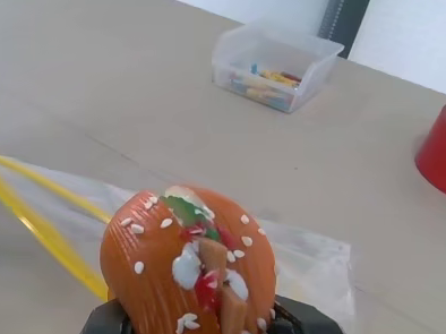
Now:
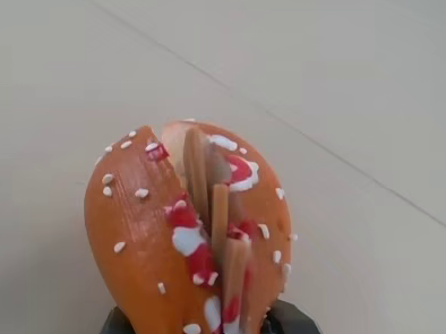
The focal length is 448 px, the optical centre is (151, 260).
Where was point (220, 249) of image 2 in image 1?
moved
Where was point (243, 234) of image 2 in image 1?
moved
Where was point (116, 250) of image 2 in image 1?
moved
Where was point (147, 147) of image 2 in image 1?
moved
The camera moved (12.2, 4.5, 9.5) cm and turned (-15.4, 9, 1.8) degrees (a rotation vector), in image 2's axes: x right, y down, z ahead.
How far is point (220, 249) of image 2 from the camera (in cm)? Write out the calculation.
Same point in image 1: it moved, so can't triangulate
Depth ≈ 7.2 cm
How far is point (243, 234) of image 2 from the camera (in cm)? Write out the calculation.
Same point in image 1: it moved, so can't triangulate
Depth ≈ 7.4 cm
